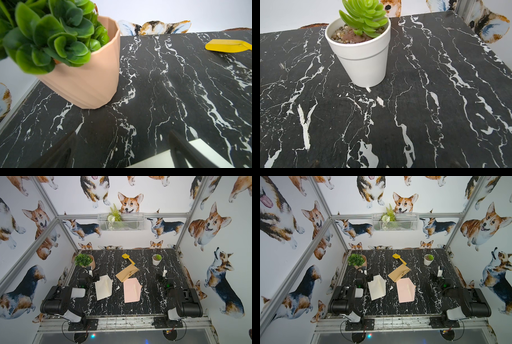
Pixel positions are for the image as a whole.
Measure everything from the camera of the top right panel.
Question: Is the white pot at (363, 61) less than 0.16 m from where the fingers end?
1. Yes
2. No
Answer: 1. Yes

